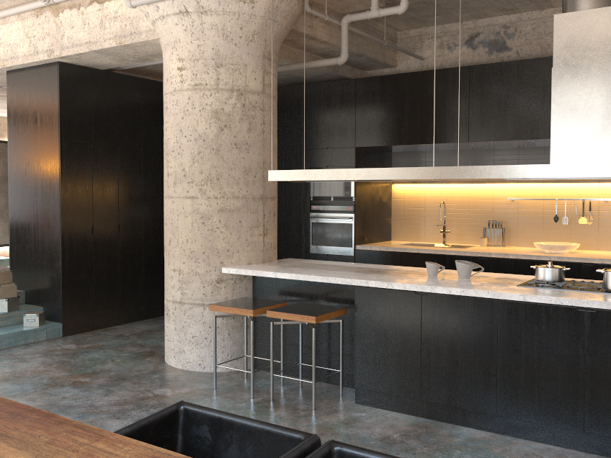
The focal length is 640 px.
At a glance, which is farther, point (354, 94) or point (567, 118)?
point (354, 94)

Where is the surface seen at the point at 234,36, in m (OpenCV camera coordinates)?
(-0.62, -1.69, 5.58)

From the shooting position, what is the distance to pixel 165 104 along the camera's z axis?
19.3ft

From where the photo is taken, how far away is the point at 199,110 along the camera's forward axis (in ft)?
18.4

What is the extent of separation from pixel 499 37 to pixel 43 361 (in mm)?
6321

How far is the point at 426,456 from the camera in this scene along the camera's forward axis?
12.7ft

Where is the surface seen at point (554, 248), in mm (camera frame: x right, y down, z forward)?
(2730, 217, 6974)

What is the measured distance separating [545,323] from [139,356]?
3900mm

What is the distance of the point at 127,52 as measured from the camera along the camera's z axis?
21.4 ft

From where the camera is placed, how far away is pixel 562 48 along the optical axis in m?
4.17

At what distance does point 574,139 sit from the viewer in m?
4.15

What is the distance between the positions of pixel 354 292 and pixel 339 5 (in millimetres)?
3454

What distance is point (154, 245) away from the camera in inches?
321

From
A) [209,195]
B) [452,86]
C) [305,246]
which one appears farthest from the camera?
[305,246]

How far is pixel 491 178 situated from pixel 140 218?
16.0 ft

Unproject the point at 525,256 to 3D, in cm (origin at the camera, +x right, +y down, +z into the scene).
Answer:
(235, 29, 681)

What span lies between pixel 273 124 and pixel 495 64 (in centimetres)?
265

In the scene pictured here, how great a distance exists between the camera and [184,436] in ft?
8.49

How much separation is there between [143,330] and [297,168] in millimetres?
2809

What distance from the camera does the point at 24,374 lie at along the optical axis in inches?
222

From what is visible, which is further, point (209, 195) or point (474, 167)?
point (209, 195)

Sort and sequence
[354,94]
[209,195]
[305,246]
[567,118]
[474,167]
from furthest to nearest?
[305,246] → [354,94] → [209,195] → [474,167] → [567,118]
